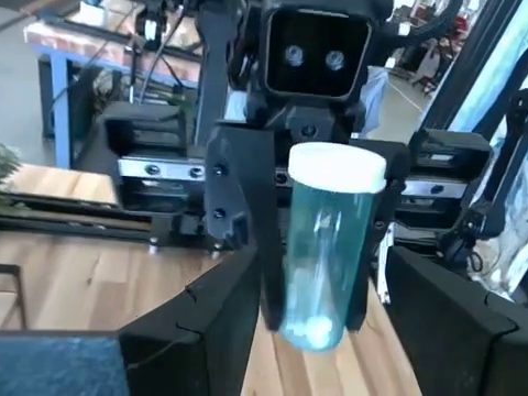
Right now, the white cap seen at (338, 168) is 31 mm from the gripper tips.
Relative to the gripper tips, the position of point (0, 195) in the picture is higher.
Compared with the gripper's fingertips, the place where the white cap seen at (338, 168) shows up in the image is higher.
